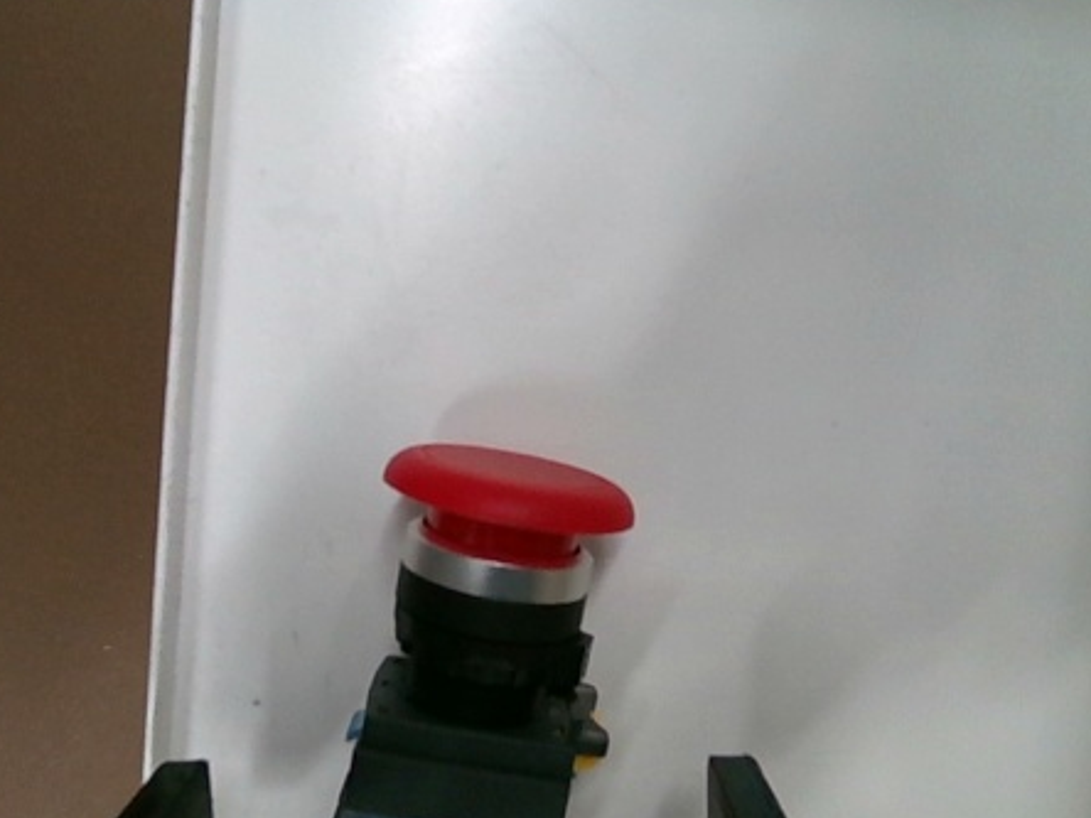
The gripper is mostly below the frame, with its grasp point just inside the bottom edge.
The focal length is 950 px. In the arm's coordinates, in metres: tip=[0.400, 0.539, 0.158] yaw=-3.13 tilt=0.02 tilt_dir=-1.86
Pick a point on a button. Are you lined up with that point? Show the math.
Button: pixel (480, 706)
Where the gripper would land: (459, 784)
Gap right in the picture ~ 0.004 m
Gap up in the picture ~ 0.023 m
Picture right, in the arm's axes = (cos(yaw), sin(yaw)) = (cos(-3.13), sin(-3.13)) = (-1.000, -0.012)
Picture up, in the arm's axes = (-sin(yaw), cos(yaw)) = (0.012, -1.000)
Move = gap right * picture right + gap up * picture up = 0.004 * (-1.000, -0.012) + 0.023 * (0.012, -1.000) = (-0.004, -0.023) m
New position = tip + move = (0.400, 0.539) + (-0.004, -0.023) = (0.396, 0.516) m
Length of the move = sqrt((-0.004)**2 + (-0.023)**2) = 0.023 m
Lined up (within 0.02 m)? 0.023 >= 0.02, so no
